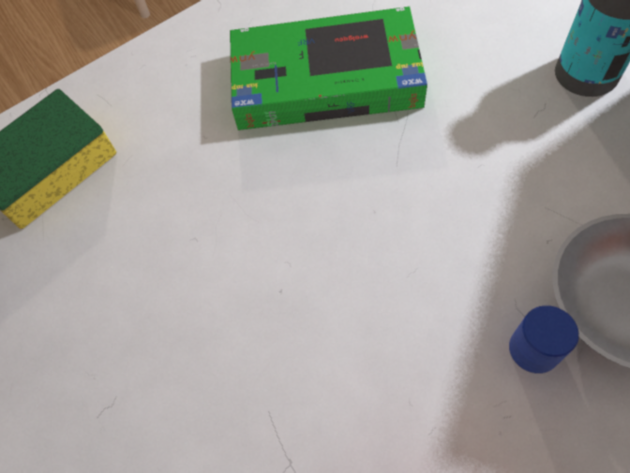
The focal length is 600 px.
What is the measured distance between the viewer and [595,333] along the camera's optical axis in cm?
38.4

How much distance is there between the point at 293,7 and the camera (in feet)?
1.795

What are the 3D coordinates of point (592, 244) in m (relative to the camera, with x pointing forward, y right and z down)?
(0.404, 0.183, 0.005)

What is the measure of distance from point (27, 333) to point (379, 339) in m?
0.248

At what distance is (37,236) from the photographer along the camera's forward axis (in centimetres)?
45.4

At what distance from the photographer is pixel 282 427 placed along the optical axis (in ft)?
1.235

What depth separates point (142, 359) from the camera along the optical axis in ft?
1.321

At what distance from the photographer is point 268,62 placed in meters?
0.480

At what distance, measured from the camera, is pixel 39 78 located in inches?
64.04

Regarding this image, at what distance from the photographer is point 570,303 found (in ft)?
1.279

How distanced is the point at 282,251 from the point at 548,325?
18.2 centimetres

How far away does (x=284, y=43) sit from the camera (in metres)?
0.489

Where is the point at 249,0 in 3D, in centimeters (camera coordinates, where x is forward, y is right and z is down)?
(55.6, -6.1, -22.0)

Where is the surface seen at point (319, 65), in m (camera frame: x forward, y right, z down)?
(0.475, 0.003, -0.136)
